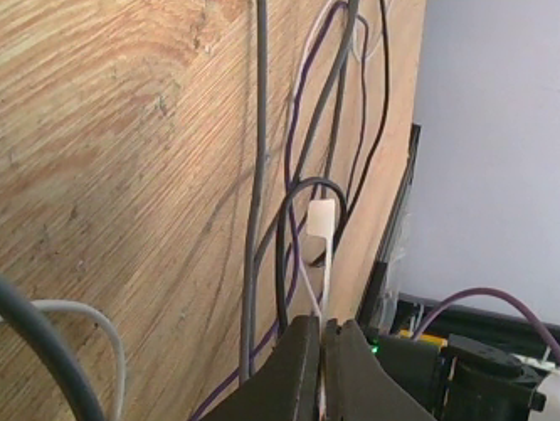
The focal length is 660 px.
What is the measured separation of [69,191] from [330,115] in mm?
200

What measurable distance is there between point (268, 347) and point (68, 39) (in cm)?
18.2

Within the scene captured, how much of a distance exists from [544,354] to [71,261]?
825 mm

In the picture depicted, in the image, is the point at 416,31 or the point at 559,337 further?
the point at 559,337

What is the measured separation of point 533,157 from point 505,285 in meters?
0.188

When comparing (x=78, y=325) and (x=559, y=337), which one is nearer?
(x=78, y=325)

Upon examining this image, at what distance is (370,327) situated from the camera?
1.804 ft

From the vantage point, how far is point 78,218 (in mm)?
119

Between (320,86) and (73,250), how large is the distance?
0.560ft

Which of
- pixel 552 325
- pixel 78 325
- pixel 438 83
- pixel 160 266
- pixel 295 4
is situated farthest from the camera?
pixel 552 325

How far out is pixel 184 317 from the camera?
0.176 meters

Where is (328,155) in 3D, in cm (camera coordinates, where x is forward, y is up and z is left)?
(31.2, 2.5, -2.3)

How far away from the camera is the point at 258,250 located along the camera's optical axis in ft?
0.750

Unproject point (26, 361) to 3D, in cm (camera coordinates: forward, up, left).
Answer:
(11.1, -2.5, 4.2)

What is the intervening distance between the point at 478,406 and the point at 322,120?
296 mm

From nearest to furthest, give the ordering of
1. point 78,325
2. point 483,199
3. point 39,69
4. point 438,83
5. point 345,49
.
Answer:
point 39,69
point 78,325
point 345,49
point 438,83
point 483,199

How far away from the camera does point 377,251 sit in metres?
0.601

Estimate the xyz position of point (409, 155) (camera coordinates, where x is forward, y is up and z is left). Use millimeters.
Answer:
(704, 58, -139)

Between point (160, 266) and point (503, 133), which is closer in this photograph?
point (160, 266)

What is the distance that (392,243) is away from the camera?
0.630 meters

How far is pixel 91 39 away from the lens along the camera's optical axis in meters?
0.114

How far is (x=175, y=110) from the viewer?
149 millimetres

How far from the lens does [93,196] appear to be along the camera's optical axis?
12.2 cm
